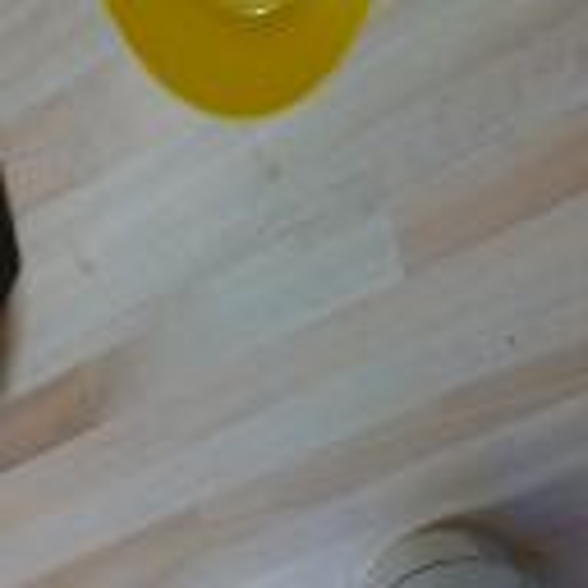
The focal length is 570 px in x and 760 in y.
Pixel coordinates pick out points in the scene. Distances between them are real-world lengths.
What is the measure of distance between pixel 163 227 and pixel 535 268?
20.2 centimetres

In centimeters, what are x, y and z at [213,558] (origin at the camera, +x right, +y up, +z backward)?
(-5.7, -14.0, -40.2)

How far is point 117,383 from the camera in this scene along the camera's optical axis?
1.119 feet

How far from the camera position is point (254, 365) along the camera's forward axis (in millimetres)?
337

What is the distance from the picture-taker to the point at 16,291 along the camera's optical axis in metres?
0.316

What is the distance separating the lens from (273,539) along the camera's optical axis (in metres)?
0.395

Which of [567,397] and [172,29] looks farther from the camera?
[567,397]

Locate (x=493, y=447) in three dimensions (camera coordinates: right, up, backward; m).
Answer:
(0.126, -0.074, -0.362)

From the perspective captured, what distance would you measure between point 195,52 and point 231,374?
0.151m

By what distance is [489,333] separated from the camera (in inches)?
12.97

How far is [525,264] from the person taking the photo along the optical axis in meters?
0.311

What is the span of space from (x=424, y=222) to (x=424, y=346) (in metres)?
0.061

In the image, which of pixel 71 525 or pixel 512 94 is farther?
pixel 71 525

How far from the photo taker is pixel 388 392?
345 millimetres

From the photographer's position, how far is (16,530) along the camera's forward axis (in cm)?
39.0

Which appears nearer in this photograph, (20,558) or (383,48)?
(383,48)

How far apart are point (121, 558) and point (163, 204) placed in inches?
8.26
